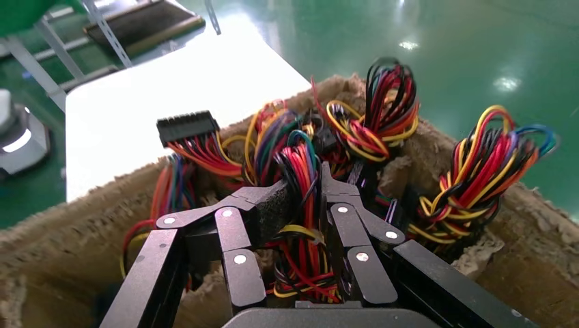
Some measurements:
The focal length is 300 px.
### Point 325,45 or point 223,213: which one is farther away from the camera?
Point 325,45.

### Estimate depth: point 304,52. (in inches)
77.4 inches.

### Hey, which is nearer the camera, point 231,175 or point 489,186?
Point 489,186.

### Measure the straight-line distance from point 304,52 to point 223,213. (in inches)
79.2 inches.

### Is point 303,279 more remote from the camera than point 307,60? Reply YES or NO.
NO.

